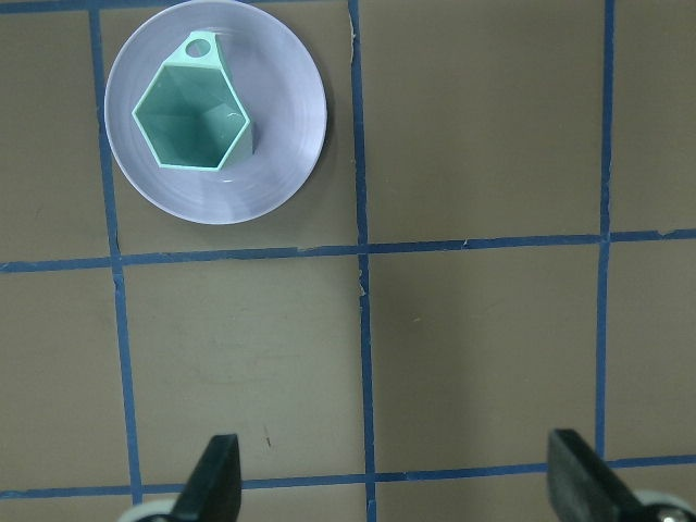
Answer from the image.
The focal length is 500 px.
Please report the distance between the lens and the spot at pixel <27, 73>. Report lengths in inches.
18.7 inches
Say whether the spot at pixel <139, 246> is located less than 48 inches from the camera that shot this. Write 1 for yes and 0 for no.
1
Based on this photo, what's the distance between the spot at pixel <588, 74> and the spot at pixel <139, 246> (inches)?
18.3 inches
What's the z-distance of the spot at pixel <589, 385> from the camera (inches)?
20.3 inches
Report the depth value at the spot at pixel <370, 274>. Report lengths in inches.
19.7 inches
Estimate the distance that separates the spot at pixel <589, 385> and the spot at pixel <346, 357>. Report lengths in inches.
9.9 inches
